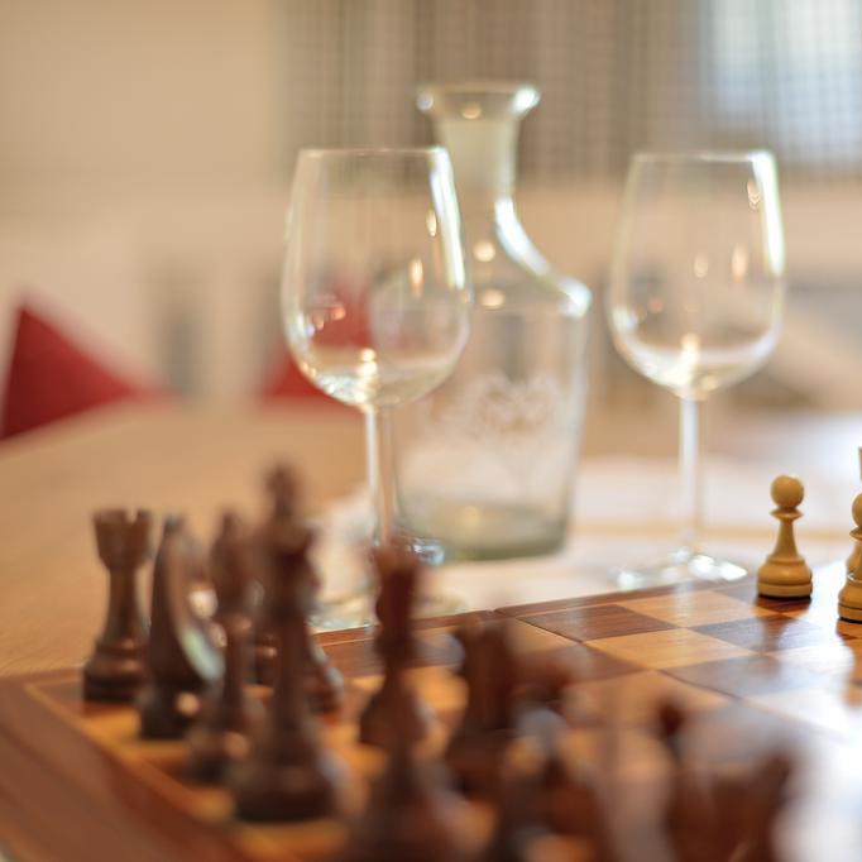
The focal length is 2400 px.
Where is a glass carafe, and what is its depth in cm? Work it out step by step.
Pixel: (503, 363)
Endpoints: (496, 84), (496, 556)
Apparent size = 556 - 84 = 472 px
Real size: about 21.8 cm
Distance from the camera = focal length * real size / apparent size = 2400 * 21.8 / 472 = 110.8 cm
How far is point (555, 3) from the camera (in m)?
2.682
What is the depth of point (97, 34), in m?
2.765
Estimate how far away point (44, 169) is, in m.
2.781
